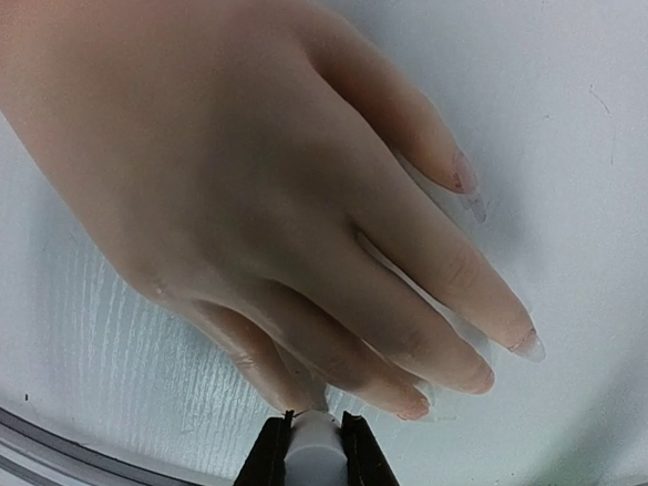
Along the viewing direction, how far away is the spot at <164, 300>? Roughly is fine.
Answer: Roughly 0.09 m.
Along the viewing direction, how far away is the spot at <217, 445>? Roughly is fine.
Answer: Roughly 0.12 m.
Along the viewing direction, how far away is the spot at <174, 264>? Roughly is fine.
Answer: Roughly 0.08 m.
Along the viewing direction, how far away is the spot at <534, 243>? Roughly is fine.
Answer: Roughly 0.12 m.
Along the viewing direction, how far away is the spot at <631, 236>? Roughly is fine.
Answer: Roughly 0.13 m.
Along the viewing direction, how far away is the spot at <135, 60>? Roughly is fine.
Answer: Roughly 0.07 m.
